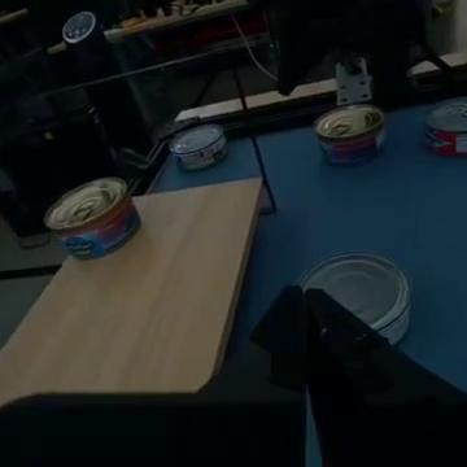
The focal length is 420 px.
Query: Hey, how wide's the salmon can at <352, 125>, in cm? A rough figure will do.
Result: 8
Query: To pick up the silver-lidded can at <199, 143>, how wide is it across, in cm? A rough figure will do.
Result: 8
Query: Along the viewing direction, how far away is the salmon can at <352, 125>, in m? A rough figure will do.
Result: 0.50
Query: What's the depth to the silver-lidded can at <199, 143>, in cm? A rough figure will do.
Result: 60
